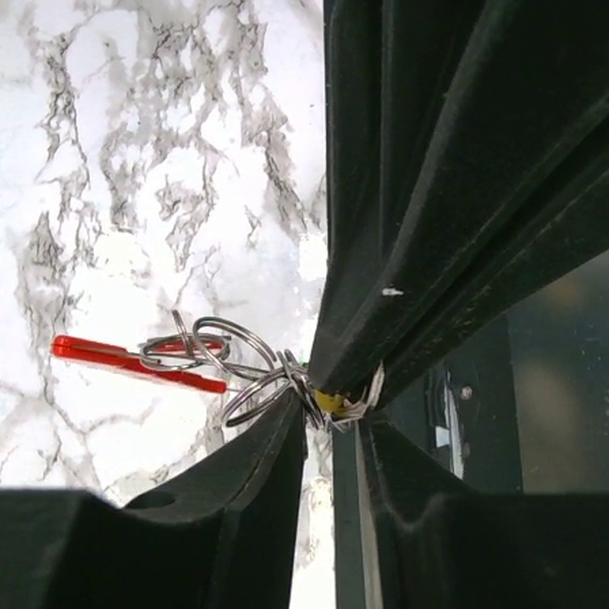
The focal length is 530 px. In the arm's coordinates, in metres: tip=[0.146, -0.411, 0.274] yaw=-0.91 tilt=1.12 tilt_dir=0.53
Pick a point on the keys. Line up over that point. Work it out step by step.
Keys: pixel (331, 400)
Going straight down, the gripper lands at: (328, 399)
Error right in the image ≈ -0.008 m
Error up in the image ≈ -0.004 m
Image right, in the arm's axes = (cos(yaw), sin(yaw)) = (cos(-0.91), sin(-0.91)) = (0.614, -0.790)
Image up, in the arm's axes = (-sin(yaw), cos(yaw)) = (0.790, 0.614)
Move = error right * image right + error up * image up = -0.008 * (0.614, -0.790) + (-0.004) * (0.790, 0.614) = (-0.008, 0.004) m
New position = tip + move = (0.146, -0.411) + (-0.008, 0.004) = (0.138, -0.407) m
Length of the move = sqrt((-0.008)^2 + 0.004^2) = 0.009 m
Lined up before the move (within 0.02 m)? 0.009 < 0.02, so yes
